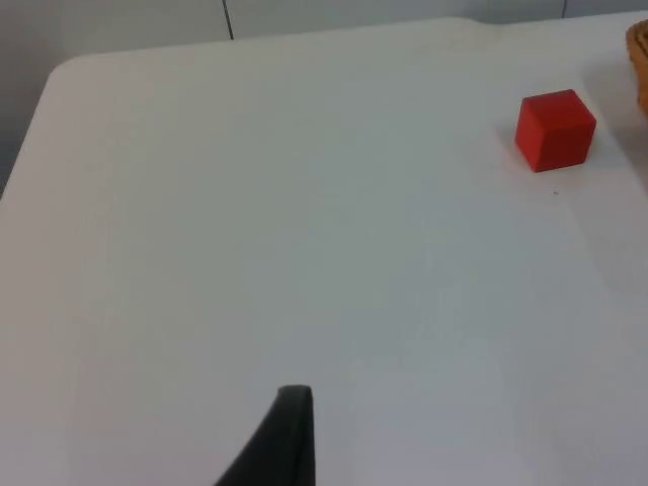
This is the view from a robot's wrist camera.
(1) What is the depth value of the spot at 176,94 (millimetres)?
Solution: 686 millimetres
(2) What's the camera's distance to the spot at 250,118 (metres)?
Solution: 0.648 metres
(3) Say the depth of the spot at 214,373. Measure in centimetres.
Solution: 45.3 centimetres
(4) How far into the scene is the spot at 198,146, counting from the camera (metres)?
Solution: 0.624 metres
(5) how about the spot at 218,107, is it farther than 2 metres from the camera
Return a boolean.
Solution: false
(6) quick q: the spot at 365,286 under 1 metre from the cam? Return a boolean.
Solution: true
